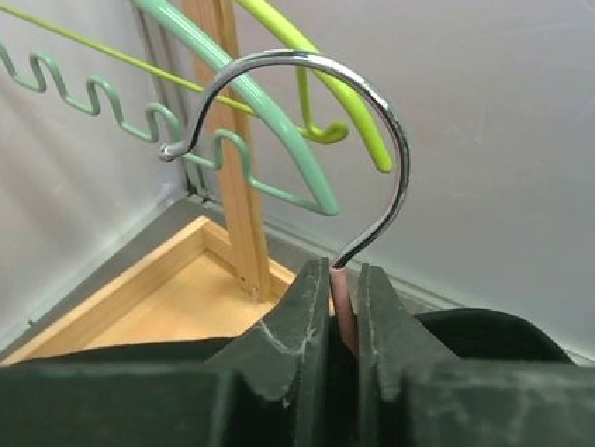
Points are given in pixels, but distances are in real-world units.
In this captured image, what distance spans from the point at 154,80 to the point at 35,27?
18.5 centimetres

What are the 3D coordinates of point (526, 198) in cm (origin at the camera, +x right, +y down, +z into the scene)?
(24.7, -2.6, 57.4)

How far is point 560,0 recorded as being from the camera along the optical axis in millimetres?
432

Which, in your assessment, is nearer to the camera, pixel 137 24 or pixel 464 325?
pixel 464 325

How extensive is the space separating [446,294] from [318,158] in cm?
25.6

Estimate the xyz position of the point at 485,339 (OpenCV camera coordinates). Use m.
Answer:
(0.063, 0.039, 0.180)

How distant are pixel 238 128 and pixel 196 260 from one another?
12.02 inches

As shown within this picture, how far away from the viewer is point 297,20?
1.977ft

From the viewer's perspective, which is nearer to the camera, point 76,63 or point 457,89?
point 457,89

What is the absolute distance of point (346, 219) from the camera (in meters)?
0.770

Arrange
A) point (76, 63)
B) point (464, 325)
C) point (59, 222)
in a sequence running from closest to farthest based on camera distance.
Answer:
point (464, 325) → point (76, 63) → point (59, 222)

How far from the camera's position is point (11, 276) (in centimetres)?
70.1

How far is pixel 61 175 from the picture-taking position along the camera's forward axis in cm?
70.7

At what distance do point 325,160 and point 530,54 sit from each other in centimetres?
30.8

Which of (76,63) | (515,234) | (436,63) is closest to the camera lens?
(436,63)

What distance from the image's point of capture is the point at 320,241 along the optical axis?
83.1 centimetres

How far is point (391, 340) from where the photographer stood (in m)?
0.090

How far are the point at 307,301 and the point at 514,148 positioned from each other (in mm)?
494

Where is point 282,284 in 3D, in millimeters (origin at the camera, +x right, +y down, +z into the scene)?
(-17, 73, 670)

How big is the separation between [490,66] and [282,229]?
0.425 metres

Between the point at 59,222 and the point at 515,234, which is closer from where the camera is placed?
the point at 515,234

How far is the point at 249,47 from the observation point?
2.197ft

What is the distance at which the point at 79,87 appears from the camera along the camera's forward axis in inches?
26.93
